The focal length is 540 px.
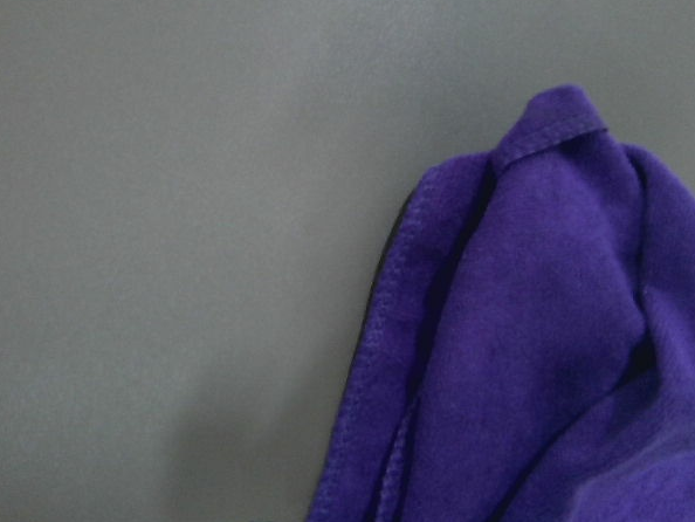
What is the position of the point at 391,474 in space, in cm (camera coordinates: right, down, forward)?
(1.4, 6.6, 16.9)

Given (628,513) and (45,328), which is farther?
(628,513)

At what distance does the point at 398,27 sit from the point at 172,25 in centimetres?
7.4

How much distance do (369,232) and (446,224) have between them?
2.6cm

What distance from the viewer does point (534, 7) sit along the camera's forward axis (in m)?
0.194

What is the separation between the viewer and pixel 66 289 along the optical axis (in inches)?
6.33

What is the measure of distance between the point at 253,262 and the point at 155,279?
30 millimetres

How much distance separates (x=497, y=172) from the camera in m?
0.163

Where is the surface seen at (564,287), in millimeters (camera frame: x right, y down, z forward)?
(63, 8, 158)

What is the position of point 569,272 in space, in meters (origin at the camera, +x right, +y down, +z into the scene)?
(0.065, 0.003, 0.157)

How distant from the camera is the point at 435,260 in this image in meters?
0.172

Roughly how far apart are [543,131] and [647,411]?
0.083 metres

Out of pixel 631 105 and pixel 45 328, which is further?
pixel 631 105

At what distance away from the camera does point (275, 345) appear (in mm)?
172

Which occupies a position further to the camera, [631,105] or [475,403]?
[631,105]

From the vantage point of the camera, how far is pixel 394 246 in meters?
0.170

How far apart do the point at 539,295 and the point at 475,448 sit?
0.050 meters

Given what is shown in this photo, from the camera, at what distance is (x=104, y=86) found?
0.165 meters

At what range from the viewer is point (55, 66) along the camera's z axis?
163 millimetres

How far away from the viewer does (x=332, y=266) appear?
17.7 centimetres
